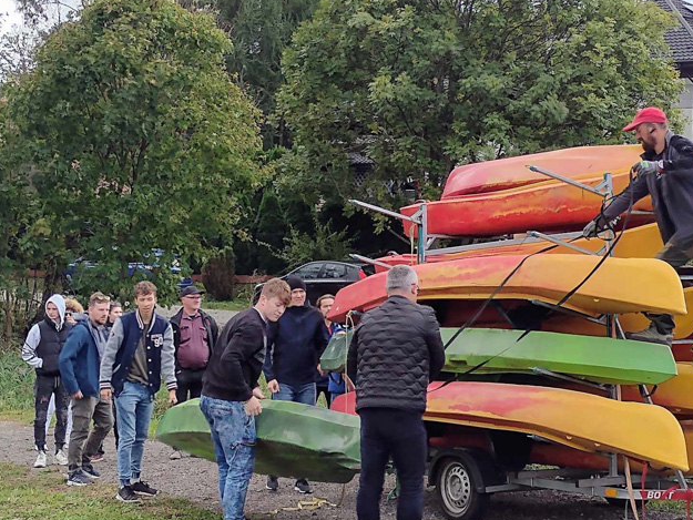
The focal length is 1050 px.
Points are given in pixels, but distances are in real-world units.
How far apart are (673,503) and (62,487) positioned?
18.2 ft

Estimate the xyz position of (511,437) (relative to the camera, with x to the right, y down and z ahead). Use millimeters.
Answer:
(1301, 1397, 8255)

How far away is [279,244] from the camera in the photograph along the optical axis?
3204cm

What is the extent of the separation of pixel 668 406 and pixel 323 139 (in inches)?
728

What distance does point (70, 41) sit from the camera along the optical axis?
18.8 m

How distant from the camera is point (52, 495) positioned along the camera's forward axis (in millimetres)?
9465

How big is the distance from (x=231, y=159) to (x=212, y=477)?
1038cm

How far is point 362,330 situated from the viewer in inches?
268

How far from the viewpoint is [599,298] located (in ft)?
24.1

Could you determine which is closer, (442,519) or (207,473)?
(442,519)

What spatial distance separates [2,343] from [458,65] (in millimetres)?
11007

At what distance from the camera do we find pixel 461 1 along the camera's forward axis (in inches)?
914

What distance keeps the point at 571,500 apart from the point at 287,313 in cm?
307

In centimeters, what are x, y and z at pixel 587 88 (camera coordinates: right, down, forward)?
(513, -367, 2229)

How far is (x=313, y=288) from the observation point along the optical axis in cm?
2358

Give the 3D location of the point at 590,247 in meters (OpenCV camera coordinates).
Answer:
(1.96, -0.10, 8.41)

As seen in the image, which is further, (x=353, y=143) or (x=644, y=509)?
(x=353, y=143)

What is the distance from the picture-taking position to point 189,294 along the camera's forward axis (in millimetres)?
9870

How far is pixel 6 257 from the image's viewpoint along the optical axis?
65.0 feet

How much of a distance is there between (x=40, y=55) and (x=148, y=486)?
1176cm

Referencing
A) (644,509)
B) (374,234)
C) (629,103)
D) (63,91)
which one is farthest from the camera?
(374,234)

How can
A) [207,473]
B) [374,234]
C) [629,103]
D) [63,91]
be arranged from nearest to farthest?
[207,473], [63,91], [629,103], [374,234]

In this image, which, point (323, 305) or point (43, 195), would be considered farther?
point (43, 195)
